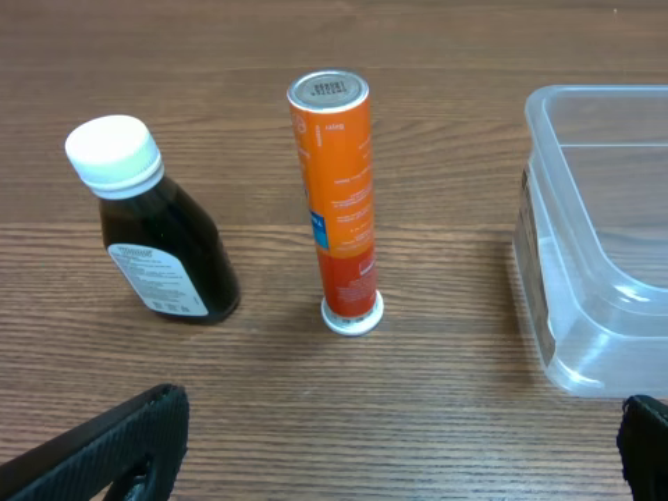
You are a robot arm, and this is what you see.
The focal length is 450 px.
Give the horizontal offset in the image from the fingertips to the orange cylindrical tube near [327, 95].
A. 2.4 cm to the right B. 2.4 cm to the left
B. 2.4 cm to the left
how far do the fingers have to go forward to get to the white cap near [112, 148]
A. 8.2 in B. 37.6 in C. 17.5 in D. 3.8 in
D. 3.8 in
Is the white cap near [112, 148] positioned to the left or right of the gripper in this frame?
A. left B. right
A. left
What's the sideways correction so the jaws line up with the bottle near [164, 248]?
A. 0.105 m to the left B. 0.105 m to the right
A. 0.105 m to the left
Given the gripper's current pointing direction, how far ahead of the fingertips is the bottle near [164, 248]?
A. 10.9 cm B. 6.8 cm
A. 10.9 cm
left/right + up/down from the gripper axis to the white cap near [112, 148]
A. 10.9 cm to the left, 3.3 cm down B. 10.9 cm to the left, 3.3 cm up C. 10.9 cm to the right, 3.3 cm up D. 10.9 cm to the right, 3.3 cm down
B. 10.9 cm to the left, 3.3 cm up
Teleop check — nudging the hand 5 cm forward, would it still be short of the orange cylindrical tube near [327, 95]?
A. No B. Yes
B. Yes
